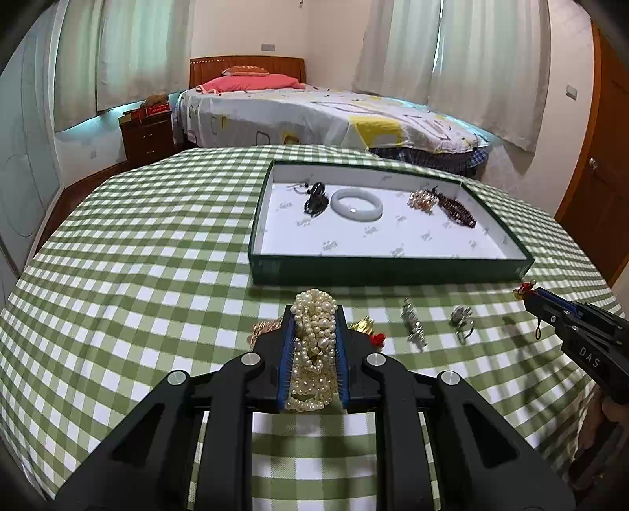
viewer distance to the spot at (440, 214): 12.9 inches.
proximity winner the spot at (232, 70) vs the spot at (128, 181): The spot at (128, 181).
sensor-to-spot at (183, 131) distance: 67.8 inches.
